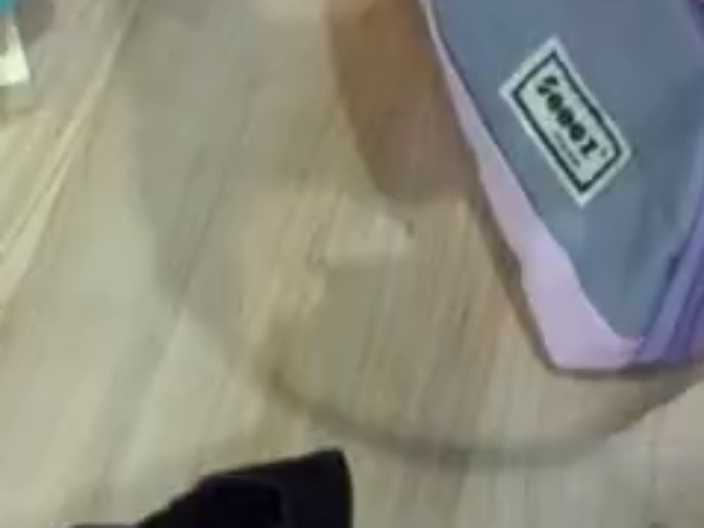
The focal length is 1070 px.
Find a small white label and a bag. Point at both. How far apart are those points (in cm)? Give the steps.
Small white label: pixel (564, 116), depth ≈ 28.1 cm
Bag: pixel (608, 25), depth ≈ 26.8 cm
Gap in the image plane ≈ 2.1 cm
Depth gap = 28.1 - 26.8 = 1.3 cm
Distance = sqrt(gap in the image plane^2 + depth gap^2) = sqrt(2.1^2 + 1.3^2) = 2.5 cm
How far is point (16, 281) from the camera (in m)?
0.308
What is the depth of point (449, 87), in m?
0.338
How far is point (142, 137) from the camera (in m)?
0.327
